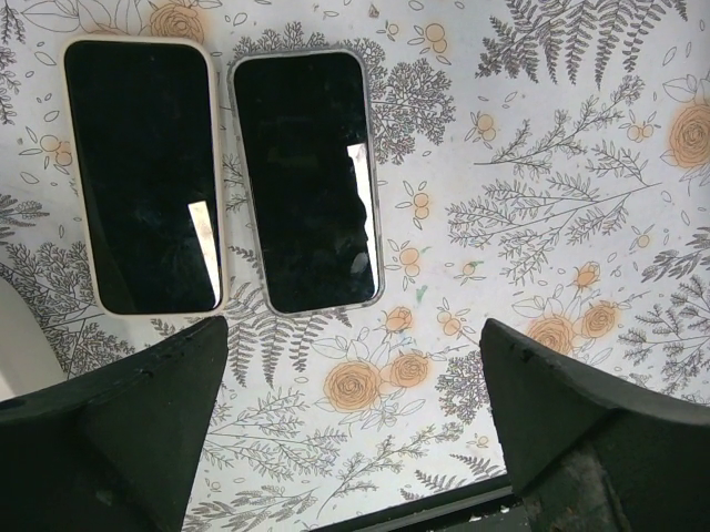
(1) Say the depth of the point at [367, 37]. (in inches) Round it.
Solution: 10 in.
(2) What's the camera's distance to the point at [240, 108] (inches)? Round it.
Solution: 9 in.
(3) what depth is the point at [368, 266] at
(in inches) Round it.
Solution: 11 in.
